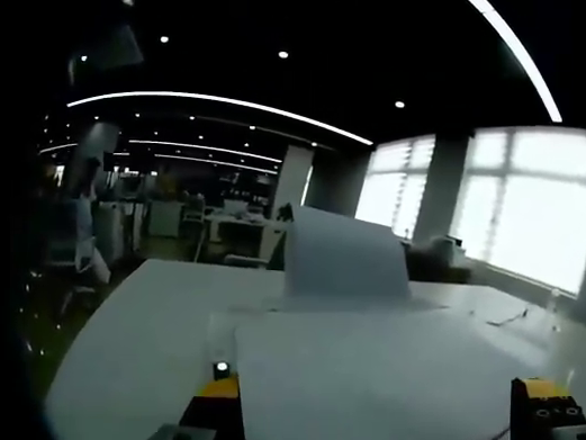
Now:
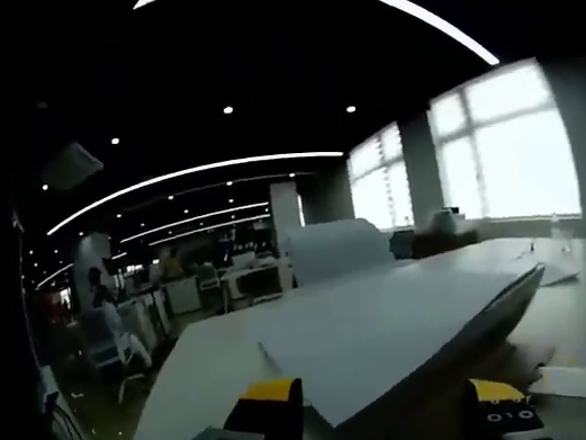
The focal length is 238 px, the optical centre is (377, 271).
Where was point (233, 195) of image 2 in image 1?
[251, 140]
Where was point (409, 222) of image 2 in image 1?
[408, 235]
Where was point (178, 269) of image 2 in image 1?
[169, 190]
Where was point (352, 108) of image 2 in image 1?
[401, 104]
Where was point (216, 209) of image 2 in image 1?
[229, 147]
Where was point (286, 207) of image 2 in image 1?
[295, 173]
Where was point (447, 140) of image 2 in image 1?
[477, 173]
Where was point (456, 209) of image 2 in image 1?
[459, 242]
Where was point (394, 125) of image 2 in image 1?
[431, 138]
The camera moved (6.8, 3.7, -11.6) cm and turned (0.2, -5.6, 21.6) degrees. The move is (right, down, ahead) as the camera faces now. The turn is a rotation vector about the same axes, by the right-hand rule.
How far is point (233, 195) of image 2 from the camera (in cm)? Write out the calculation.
In image 1: (251, 140)
Lens distortion: too large to triangulate
Estimated depth ≈ 509.3 cm
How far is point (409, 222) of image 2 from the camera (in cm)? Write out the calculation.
In image 1: (408, 235)
Lens distortion: small
Without the rotation = (408, 235) rotated by (-0.2, 5.6, -21.6) degrees = (416, 222)
Parallax in x = 416 − 409 = 7 px, too small to triangulate
Estimated depth ≈ 363.9 cm
